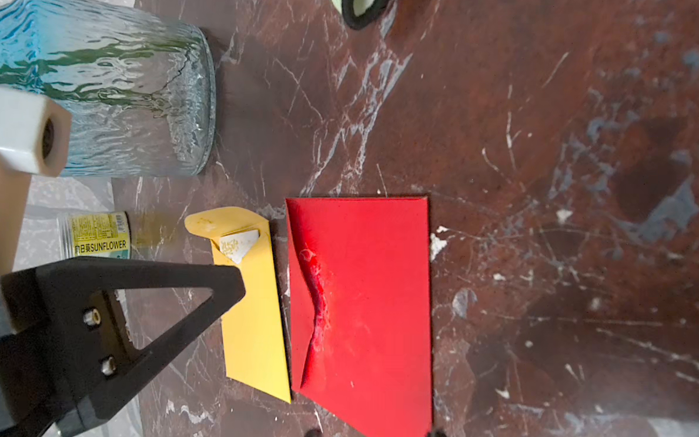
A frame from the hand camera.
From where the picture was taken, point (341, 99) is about 198 mm away.
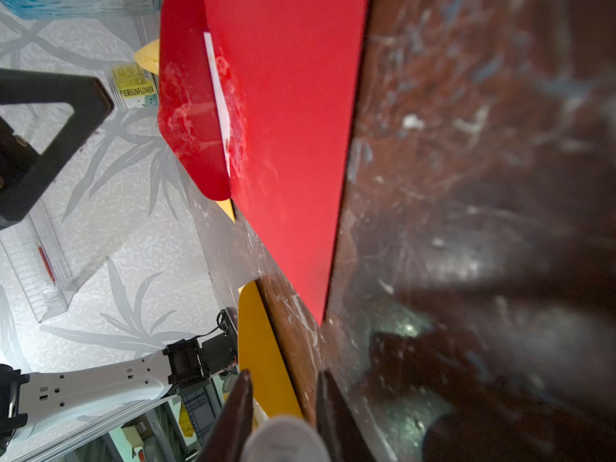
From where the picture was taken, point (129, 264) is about 684 mm away.
